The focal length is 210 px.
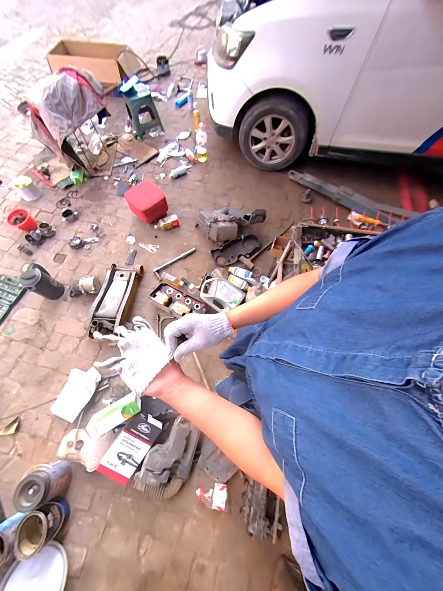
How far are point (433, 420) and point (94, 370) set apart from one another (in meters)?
1.614

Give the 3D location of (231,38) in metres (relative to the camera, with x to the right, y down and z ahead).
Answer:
(0.076, -1.875, 1.507)

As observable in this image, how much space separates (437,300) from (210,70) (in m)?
2.513

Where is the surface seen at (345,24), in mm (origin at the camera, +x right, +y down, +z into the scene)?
(700, -1532, 1171)

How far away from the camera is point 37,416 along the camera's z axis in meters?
1.266

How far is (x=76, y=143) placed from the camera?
206.1 cm

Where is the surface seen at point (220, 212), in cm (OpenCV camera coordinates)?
(-0.9, -67.8, 169.5)

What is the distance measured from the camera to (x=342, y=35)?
121.5 centimetres

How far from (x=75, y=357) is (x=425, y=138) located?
299.4cm

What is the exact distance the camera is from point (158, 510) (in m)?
1.147

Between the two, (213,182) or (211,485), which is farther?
(213,182)

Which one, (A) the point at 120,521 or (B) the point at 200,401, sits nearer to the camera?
(B) the point at 200,401

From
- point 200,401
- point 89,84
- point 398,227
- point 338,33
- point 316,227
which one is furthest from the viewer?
point 89,84

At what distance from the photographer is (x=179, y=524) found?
110.1cm

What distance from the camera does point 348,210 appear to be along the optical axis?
1812mm

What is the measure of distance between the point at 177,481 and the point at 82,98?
9.375ft

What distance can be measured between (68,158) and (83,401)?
6.347 ft

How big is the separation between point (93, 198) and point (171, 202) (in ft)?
2.376

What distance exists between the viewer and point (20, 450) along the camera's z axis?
1.208 metres

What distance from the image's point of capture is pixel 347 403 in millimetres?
202

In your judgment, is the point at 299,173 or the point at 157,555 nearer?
the point at 157,555

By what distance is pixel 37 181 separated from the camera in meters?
1.950

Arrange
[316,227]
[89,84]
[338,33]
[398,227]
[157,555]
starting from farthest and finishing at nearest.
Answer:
[89,84] > [338,33] > [157,555] > [316,227] > [398,227]
